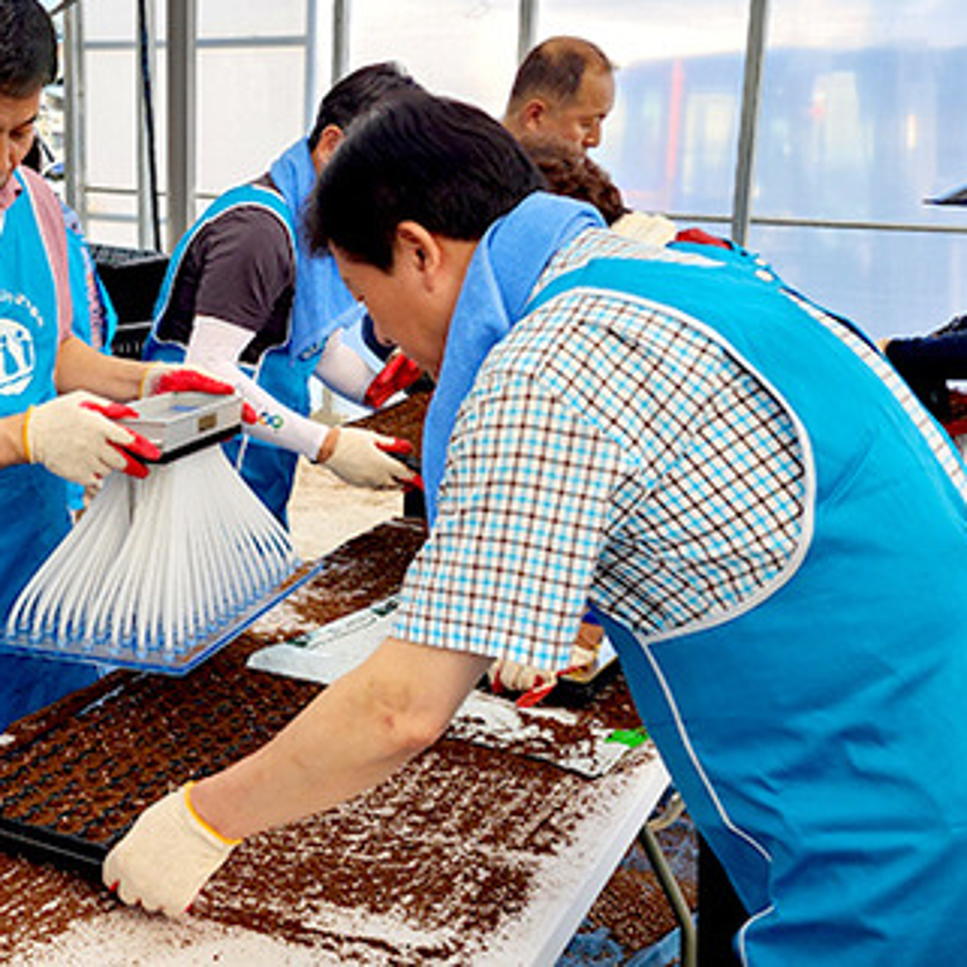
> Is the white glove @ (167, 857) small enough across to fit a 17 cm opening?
yes
